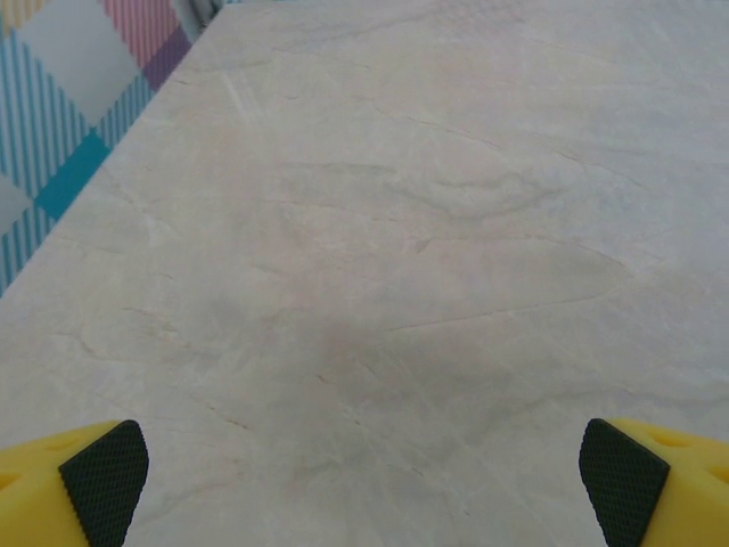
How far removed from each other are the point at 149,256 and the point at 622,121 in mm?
302

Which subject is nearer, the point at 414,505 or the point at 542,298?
the point at 414,505

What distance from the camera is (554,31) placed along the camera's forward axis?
13.02 inches

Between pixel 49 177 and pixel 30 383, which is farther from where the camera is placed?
pixel 49 177

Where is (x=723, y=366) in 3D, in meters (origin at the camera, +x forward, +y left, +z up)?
(0.183, -0.152, -0.038)

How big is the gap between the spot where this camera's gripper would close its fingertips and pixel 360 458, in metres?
0.106

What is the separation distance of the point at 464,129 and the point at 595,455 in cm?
24.2

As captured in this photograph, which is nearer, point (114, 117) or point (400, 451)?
point (400, 451)

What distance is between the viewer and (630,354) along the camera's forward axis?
0.193 metres

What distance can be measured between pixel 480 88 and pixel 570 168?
0.095m

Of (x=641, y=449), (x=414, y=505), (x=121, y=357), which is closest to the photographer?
(x=641, y=449)

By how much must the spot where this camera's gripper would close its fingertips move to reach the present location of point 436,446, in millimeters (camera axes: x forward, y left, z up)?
(94, -32, -36)

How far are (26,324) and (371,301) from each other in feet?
0.685

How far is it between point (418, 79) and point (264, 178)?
0.447ft

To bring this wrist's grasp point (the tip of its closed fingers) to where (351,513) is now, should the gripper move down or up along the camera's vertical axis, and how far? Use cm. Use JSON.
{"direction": "down", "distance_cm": 6.0}

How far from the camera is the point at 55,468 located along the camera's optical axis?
0.069 metres

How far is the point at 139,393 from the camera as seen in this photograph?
0.740 ft

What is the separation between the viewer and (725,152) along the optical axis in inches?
9.57

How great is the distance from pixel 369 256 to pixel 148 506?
0.157 m

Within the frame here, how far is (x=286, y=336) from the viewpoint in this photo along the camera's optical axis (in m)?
0.228

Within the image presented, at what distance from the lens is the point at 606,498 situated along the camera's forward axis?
0.084 meters

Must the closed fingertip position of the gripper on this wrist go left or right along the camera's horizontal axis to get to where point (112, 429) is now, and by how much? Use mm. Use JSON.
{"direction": "left", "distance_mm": 47}

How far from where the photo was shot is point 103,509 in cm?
7.9

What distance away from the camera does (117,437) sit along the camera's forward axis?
0.083 metres

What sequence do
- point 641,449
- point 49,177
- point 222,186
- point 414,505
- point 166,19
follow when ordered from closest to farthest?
point 641,449, point 414,505, point 222,186, point 49,177, point 166,19

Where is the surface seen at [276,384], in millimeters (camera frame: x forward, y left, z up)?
(215, 39, -53)

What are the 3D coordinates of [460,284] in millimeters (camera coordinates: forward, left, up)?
(227, -52, -5)
